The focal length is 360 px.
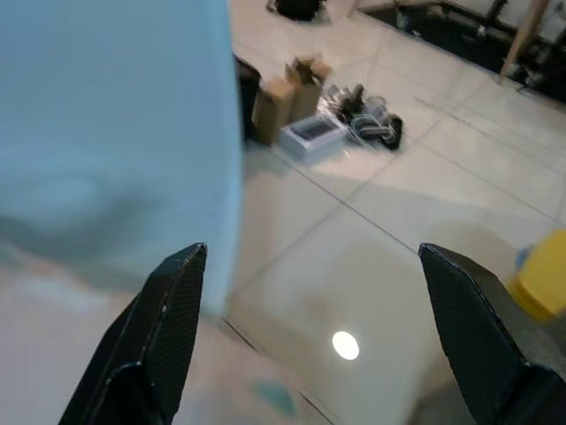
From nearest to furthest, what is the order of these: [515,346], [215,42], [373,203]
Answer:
[515,346], [215,42], [373,203]

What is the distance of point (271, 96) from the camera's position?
99.3 centimetres

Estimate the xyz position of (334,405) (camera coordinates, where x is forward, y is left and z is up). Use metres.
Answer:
(0.640, -0.094, -0.353)

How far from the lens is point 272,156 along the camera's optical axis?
107.2cm

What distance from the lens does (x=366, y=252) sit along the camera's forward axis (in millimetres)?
881

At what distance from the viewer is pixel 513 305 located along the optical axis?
77 mm

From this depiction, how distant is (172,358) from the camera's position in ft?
0.254

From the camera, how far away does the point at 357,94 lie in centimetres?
131.1

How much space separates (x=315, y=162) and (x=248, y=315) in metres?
0.518

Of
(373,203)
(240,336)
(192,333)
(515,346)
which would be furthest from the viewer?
(373,203)

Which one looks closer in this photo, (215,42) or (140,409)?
(140,409)

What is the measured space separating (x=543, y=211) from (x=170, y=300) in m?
1.362

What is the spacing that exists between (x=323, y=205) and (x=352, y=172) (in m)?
0.192

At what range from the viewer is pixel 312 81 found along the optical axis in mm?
1088

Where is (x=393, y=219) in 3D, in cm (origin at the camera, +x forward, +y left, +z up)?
(97.4, -30.0, -3.2)

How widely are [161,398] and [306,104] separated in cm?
110.4

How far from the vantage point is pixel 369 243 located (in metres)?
0.901

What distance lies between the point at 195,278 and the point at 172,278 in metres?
0.012

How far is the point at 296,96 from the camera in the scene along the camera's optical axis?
1.056 meters

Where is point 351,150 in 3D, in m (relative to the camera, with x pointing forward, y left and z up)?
(1.169, -0.224, 0.183)

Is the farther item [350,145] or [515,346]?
[350,145]

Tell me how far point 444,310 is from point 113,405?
0.082 m
